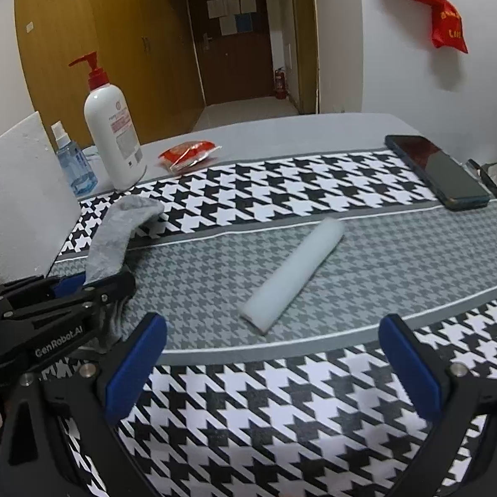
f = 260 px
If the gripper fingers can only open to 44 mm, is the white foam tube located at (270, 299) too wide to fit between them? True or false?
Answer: False.
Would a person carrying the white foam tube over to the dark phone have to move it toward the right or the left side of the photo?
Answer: Right.
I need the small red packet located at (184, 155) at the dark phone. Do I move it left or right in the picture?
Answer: Right.
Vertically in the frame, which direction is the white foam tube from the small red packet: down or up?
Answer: Down.
